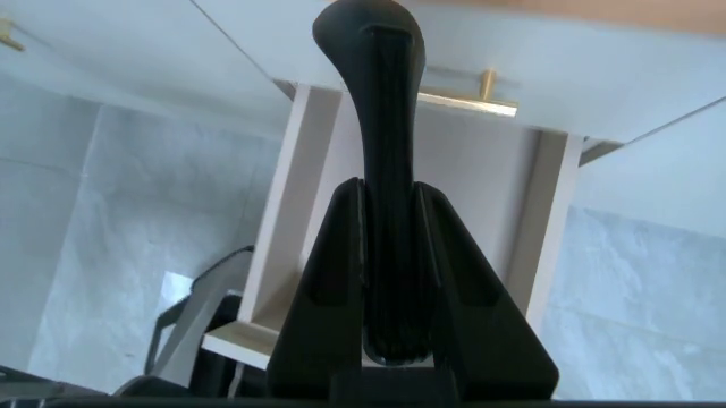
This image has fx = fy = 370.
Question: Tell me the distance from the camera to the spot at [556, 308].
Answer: Its depth is about 36.4in.

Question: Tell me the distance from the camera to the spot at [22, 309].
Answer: Its depth is about 44.0in.

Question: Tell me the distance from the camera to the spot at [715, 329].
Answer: Its depth is about 33.3in.

